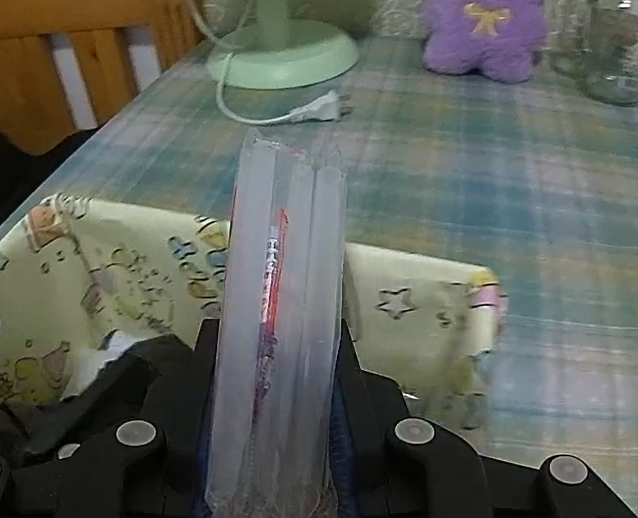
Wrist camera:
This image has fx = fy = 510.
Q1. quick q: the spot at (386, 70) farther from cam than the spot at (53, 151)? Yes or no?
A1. no

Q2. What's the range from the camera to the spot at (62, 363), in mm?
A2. 222 mm

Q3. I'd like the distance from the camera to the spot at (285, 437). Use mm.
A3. 88 mm

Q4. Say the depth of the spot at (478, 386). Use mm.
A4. 137 mm

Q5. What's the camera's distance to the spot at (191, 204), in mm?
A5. 361 mm

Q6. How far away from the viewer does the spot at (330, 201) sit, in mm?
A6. 124 mm

